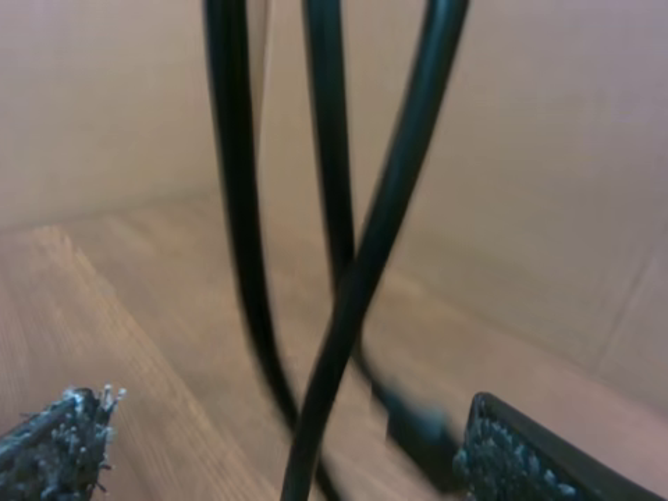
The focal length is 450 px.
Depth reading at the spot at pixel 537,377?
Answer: 51.3 cm.
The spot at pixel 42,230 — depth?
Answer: 72.7 cm.
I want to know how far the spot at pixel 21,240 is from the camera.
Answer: 68.9 cm.
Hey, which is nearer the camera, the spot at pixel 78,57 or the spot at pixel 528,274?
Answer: The spot at pixel 528,274.
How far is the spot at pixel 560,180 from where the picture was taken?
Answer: 51.3 cm.
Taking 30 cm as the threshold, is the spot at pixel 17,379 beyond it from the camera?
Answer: Yes.
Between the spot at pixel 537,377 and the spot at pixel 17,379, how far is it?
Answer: 54.6 cm.
